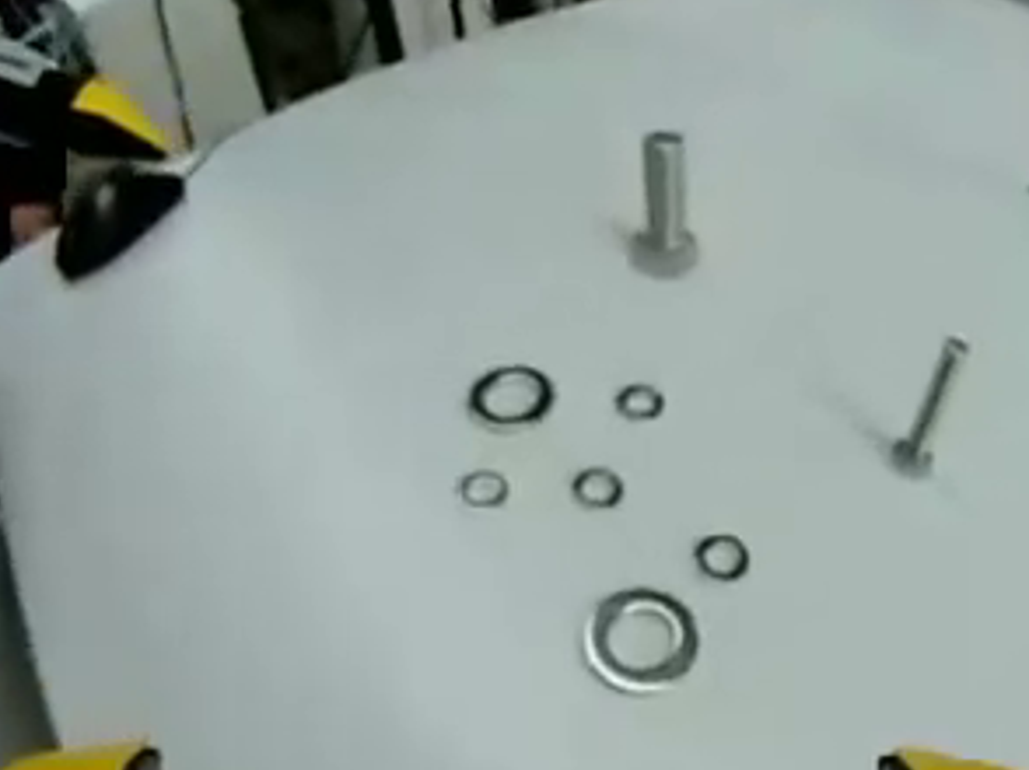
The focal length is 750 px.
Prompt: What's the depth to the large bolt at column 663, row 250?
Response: 333 millimeters

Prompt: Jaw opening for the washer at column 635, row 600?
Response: 36 millimeters

